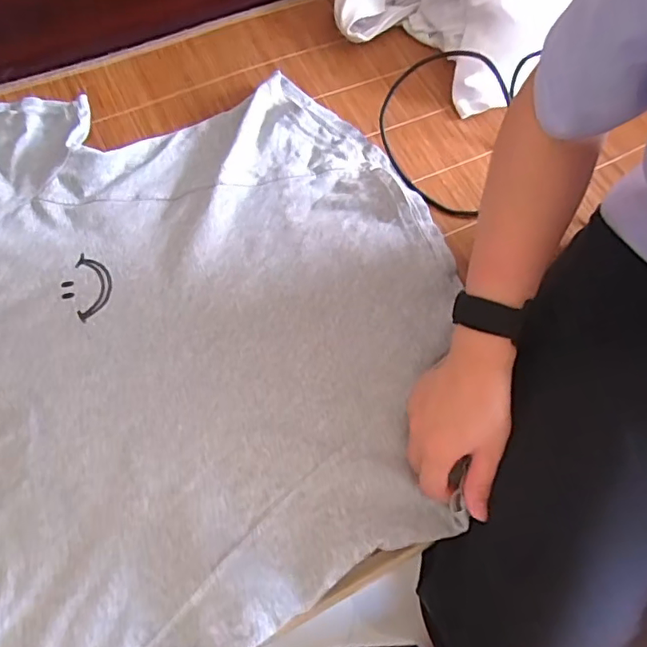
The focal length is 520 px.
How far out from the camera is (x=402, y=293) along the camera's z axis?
50.6 centimetres

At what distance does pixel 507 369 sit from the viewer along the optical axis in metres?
0.40

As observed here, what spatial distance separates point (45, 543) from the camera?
398 mm

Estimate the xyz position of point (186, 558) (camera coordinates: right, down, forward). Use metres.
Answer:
(-0.106, 0.176, 0.406)

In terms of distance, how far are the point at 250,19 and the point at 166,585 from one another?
1.940 feet

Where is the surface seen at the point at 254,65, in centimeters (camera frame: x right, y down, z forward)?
(-8.1, -29.8, 57.0)

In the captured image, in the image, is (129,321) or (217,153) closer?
(129,321)

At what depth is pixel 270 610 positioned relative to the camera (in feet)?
1.30

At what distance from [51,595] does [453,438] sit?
0.32m

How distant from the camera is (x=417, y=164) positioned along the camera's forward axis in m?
0.56

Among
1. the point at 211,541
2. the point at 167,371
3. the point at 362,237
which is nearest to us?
the point at 211,541

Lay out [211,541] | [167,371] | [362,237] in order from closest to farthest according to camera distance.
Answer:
[211,541]
[167,371]
[362,237]

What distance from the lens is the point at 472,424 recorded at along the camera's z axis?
40.6 cm

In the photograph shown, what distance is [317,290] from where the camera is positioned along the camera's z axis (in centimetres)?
49.8

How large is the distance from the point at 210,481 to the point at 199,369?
9.6 centimetres

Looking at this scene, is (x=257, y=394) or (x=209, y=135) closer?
(x=257, y=394)

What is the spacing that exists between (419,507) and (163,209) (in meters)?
0.36

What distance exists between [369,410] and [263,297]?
5.52 inches

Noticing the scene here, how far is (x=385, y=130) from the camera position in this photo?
22.32 inches

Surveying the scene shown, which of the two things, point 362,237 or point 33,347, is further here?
point 362,237

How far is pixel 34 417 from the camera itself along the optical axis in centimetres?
43.1

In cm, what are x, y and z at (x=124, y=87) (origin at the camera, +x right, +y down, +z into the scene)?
(-22.6, -26.7, 54.6)

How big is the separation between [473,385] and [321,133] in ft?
1.01
